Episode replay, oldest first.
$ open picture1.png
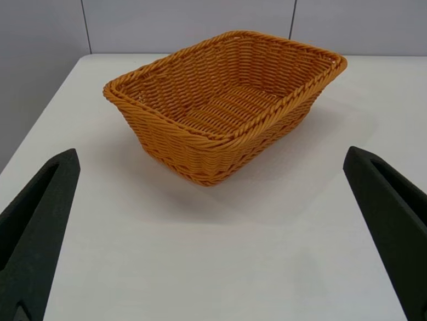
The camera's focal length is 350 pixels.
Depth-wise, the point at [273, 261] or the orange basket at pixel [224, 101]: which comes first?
point at [273, 261]
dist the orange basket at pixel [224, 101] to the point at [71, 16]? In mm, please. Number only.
349
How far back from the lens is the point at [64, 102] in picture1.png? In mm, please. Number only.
546
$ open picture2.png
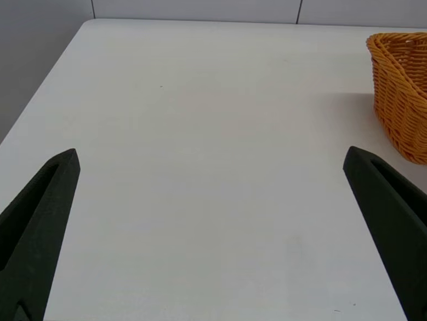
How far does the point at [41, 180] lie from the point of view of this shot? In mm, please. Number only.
94
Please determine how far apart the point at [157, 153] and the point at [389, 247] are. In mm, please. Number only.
333
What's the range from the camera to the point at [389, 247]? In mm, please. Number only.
98
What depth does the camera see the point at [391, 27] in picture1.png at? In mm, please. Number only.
713
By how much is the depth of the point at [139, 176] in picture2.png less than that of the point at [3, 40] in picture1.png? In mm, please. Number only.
305
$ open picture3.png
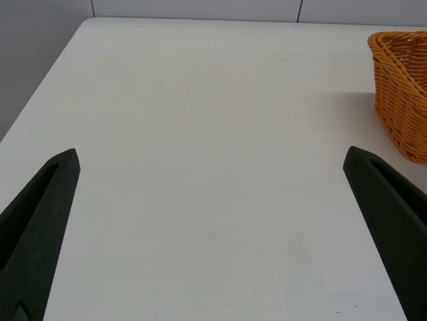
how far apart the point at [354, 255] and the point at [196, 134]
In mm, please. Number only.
220
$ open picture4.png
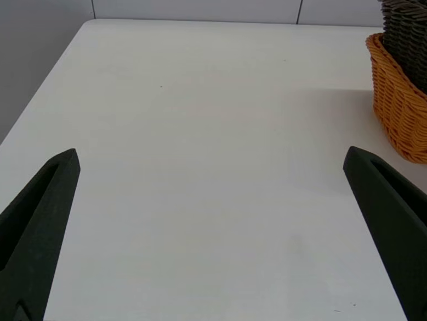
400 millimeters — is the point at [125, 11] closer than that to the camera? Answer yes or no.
no
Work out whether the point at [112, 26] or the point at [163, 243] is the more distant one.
point at [112, 26]
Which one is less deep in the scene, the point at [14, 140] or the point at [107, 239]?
point at [107, 239]
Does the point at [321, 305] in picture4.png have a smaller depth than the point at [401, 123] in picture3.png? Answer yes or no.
yes
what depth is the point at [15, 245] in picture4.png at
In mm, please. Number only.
81
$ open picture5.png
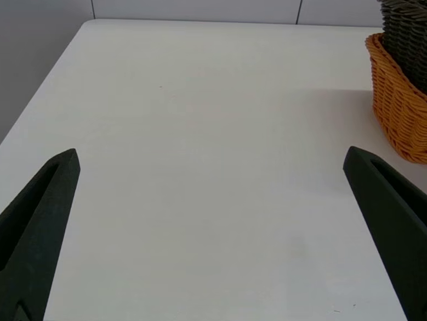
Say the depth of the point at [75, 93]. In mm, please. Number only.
491
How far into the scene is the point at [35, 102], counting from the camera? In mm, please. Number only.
472
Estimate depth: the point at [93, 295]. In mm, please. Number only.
278
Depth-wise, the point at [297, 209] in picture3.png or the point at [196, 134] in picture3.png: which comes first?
point at [297, 209] in picture3.png
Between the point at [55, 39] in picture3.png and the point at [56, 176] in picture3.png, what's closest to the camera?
point at [56, 176] in picture3.png
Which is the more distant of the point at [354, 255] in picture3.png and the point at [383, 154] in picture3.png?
point at [383, 154] in picture3.png
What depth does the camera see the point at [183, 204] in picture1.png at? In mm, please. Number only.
387
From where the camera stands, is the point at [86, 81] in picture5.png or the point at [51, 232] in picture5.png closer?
point at [51, 232] in picture5.png
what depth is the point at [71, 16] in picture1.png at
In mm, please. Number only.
663
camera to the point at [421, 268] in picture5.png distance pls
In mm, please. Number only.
85
